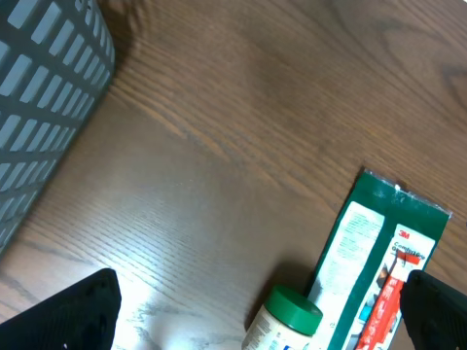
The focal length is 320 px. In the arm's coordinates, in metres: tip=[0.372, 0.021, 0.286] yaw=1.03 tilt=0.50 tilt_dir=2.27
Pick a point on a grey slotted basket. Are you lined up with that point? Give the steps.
Grey slotted basket: at (29, 52)
Spot straight below the gripper: (214, 206)
Offset right in the picture ≈ -0.118 m
Offset up in the picture ≈ 0.107 m
Picture right, in the arm's axes = (cos(yaw), sin(yaw)) = (cos(1.03), sin(1.03)) = (0.515, 0.857)
Picture up, in the arm's axes = (-sin(yaw), cos(yaw)) = (-0.857, 0.515)
Move = offset right * picture right + offset up * picture up = -0.118 * (0.515, 0.857) + 0.107 * (-0.857, 0.515) = (-0.152, -0.046) m
Goal = tip + move = (0.372, 0.021) + (-0.152, -0.046) = (0.220, -0.025) m
Length of the move = sqrt((-0.152)^2 + (-0.046)^2) = 0.159 m
Lined up (within 0.02 m)? 0.159 >= 0.02, so no
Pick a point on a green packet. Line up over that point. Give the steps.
Green packet: at (390, 223)
Spot straight below the gripper: (214, 206)
Offset right in the picture ≈ 0.227 m
Offset up in the picture ≈ -0.022 m
Picture right, in the arm's axes = (cos(yaw), sin(yaw)) = (cos(1.03), sin(1.03)) = (0.515, 0.857)
Picture up, in the arm's axes = (-sin(yaw), cos(yaw)) = (-0.857, 0.515)
Move = offset right * picture right + offset up * picture up = 0.227 * (0.515, 0.857) + (-0.022) * (-0.857, 0.515) = (0.136, 0.183) m
Goal = tip + move = (0.372, 0.021) + (0.136, 0.183) = (0.508, 0.204) m
Length of the move = sqrt(0.136^2 + 0.183^2) = 0.228 m
Already lined up (within 0.02 m)? 0.228 >= 0.02, so no
